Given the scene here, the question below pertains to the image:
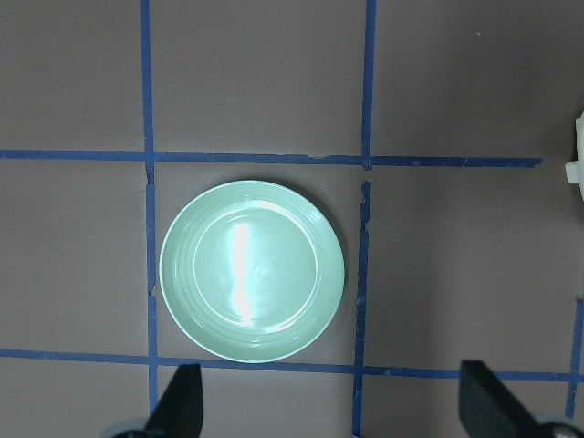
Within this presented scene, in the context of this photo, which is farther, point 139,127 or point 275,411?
point 275,411

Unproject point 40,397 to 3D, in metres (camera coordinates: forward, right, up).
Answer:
(0.523, -0.318, -0.223)

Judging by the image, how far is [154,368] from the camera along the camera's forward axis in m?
0.509

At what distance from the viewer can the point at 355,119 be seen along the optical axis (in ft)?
1.509

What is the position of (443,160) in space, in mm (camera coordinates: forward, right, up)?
(460, 161, 63)

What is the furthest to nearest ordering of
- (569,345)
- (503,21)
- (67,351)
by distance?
1. (67,351)
2. (569,345)
3. (503,21)

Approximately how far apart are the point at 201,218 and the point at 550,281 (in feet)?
1.305

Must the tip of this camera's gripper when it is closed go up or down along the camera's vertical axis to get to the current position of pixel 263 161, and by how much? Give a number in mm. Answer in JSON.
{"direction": "up", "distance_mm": 121}

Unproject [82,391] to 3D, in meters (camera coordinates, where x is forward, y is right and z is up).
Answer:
(0.518, -0.263, -0.214)

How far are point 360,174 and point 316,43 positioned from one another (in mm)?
149

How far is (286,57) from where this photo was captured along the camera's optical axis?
0.456 meters

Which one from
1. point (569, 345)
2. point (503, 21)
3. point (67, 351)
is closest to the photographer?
point (503, 21)

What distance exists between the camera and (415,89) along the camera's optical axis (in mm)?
452

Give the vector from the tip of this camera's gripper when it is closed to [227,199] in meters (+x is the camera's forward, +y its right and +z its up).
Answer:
(0.312, -0.088, 0.080)

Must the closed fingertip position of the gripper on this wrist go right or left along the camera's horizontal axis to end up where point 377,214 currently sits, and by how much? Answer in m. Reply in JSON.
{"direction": "right", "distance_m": 0.079}

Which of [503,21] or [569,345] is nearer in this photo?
[503,21]

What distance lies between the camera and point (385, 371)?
0.494 m

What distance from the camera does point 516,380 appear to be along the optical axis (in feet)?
1.597

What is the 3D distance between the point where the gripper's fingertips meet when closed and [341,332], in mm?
341

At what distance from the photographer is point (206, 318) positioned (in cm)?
49.2

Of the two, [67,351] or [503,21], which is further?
[67,351]

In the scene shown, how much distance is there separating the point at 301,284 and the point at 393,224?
0.124 meters

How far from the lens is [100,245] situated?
1.621 feet

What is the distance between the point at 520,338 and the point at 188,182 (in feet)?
1.373

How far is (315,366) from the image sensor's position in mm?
498

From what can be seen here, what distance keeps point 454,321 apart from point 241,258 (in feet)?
0.835

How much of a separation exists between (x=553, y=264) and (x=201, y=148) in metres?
0.413
